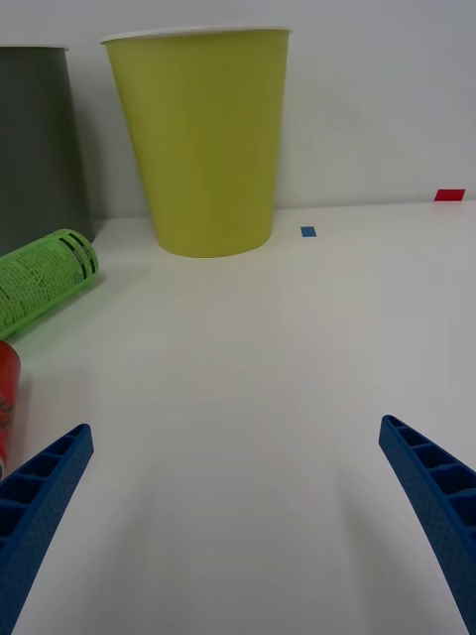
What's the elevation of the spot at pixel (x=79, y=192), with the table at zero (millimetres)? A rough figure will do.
70

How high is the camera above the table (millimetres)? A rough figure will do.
200

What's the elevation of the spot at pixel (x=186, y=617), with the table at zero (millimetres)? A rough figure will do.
0

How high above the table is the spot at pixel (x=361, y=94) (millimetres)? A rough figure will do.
158

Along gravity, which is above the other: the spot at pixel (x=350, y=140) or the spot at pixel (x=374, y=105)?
spot at pixel (x=374, y=105)

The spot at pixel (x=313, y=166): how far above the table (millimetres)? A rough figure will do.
62

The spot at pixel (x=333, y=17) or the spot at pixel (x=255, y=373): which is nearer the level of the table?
spot at pixel (x=255, y=373)

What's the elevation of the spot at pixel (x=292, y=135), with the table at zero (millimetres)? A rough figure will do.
109

